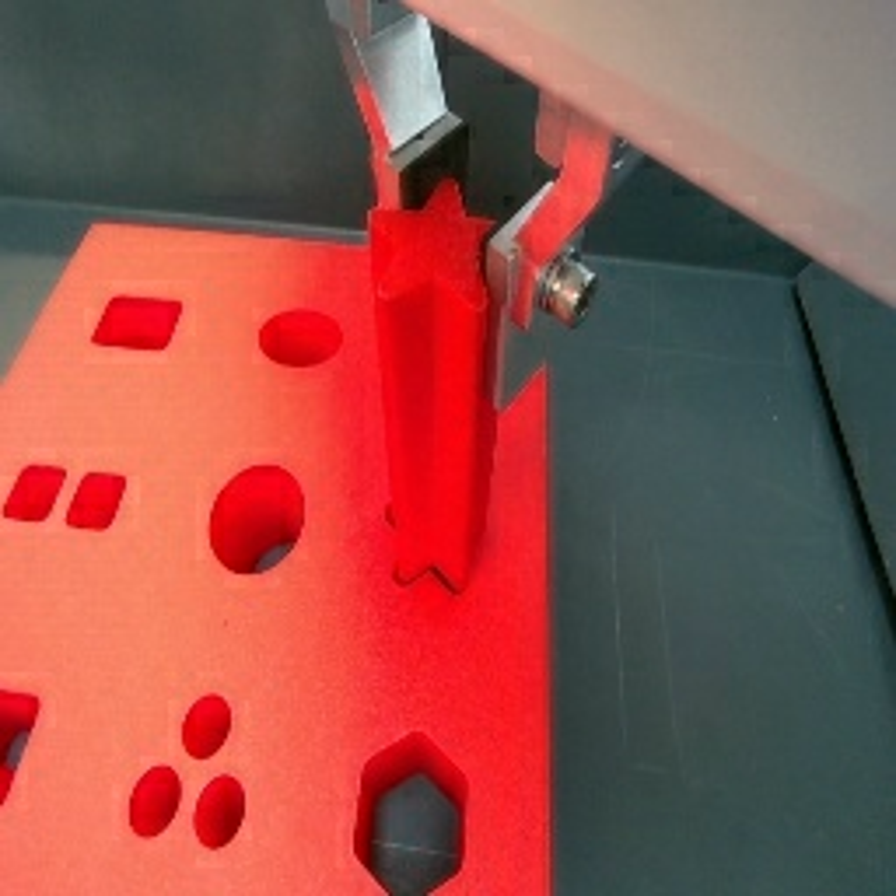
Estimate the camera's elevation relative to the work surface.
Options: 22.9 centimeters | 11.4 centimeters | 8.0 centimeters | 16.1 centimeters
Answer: 22.9 centimeters
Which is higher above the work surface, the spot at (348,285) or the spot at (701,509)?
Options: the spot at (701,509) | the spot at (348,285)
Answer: the spot at (348,285)
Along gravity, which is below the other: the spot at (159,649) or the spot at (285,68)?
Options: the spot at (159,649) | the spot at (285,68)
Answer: the spot at (159,649)
